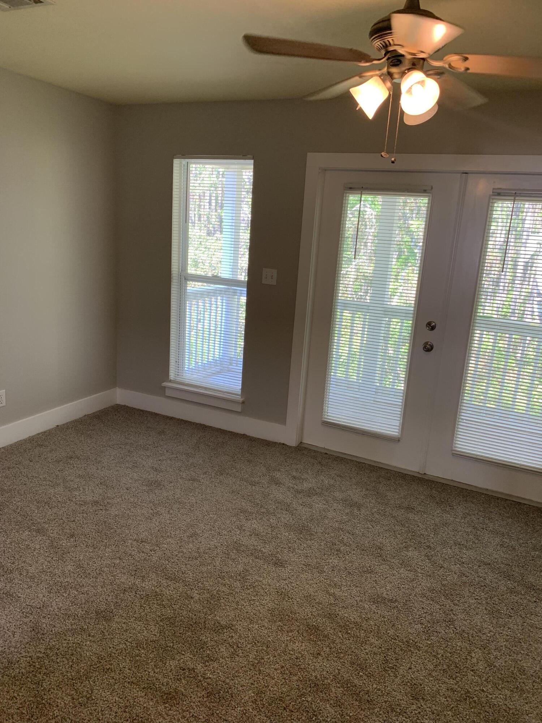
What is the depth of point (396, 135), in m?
1.747
